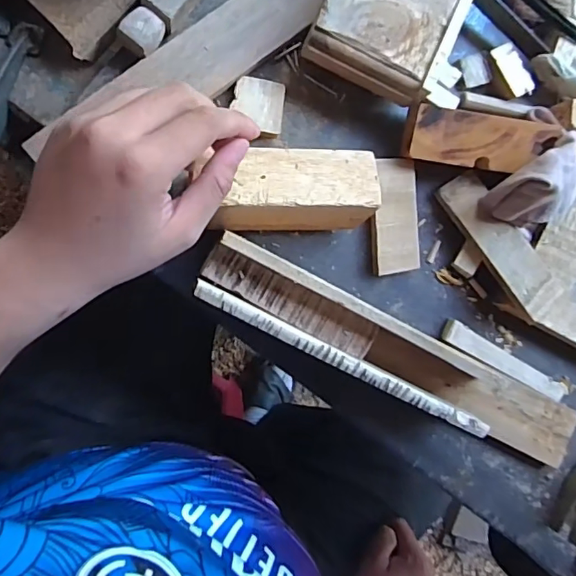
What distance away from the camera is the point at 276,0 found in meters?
0.339

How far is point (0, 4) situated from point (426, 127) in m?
0.303

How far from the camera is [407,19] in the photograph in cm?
32.4

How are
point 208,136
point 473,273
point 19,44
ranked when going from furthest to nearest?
point 473,273, point 19,44, point 208,136

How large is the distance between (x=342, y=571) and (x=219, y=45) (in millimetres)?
558

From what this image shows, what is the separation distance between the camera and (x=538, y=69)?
1.267ft

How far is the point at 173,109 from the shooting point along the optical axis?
24.4 centimetres

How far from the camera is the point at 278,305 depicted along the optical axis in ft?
1.114

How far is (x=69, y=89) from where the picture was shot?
0.335 metres

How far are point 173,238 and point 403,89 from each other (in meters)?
0.192

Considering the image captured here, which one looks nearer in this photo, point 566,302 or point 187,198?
point 187,198

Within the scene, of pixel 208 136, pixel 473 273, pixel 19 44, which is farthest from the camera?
pixel 473 273

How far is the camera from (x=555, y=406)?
0.412 meters

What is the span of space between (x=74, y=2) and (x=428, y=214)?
29.2cm

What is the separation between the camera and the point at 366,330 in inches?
13.82

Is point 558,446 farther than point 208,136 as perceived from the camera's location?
Yes

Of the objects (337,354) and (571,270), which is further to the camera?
(571,270)

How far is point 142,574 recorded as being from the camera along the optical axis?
0.227 m

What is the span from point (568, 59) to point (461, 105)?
0.091 meters

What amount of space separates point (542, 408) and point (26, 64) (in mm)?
460

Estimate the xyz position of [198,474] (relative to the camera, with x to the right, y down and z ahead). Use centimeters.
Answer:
(-7.0, 14.0, 39.7)

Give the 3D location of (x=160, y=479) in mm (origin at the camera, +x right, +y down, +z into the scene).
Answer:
(-94, 136, 374)

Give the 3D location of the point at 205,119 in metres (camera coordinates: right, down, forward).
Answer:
(-0.043, -0.087, 0.246)
